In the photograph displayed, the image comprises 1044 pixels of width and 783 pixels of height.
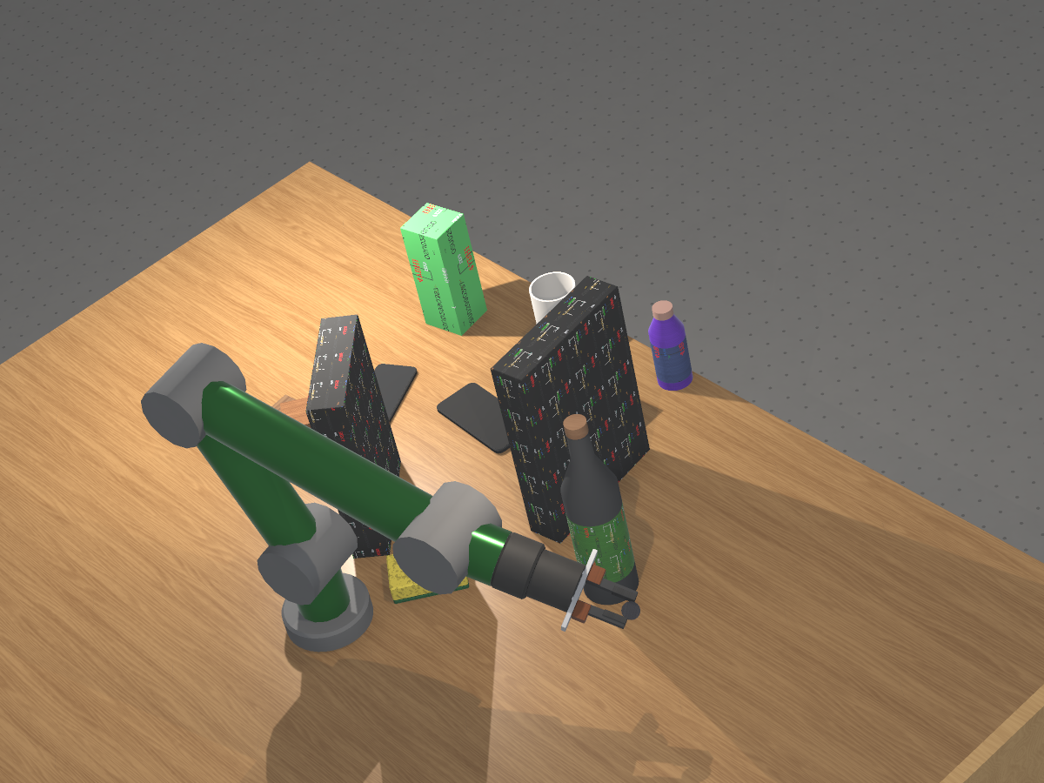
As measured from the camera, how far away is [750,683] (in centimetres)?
296.6

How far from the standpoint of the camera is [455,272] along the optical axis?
353.5 centimetres

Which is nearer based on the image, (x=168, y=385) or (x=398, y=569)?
(x=168, y=385)

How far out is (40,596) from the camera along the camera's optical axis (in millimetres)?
3327

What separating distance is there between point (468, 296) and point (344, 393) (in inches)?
20.88

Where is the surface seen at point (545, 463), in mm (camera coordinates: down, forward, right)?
(97, 3125, 32)

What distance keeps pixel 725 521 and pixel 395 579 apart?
18.14 inches

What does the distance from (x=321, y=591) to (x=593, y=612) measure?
48.5 cm

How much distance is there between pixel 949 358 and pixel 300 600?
1645 millimetres

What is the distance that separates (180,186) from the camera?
515.2cm

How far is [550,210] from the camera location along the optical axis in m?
4.837

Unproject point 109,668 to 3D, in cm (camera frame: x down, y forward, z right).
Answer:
(38.2, 319.3, -56.9)

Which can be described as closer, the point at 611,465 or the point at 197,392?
the point at 197,392

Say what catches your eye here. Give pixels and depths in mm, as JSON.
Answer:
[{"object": "box", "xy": [351, 410], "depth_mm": 3121}]

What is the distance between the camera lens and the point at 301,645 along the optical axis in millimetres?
3145

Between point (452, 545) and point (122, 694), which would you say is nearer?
point (452, 545)

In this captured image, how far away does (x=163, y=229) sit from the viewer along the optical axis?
504.0 centimetres

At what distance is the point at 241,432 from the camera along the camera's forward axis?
2.912 meters
